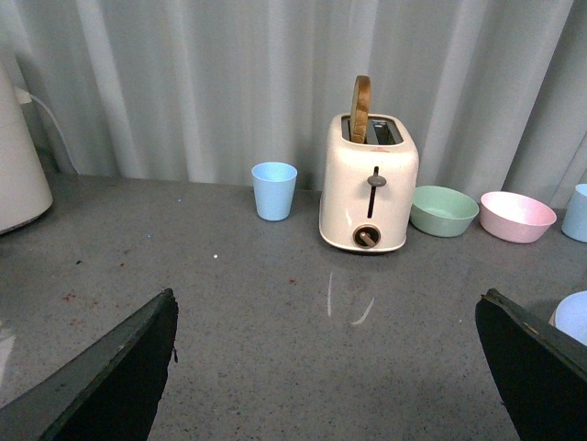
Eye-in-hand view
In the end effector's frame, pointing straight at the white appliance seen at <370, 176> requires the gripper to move down.
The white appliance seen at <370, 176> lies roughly 39.6 centimeters from the fingertips.
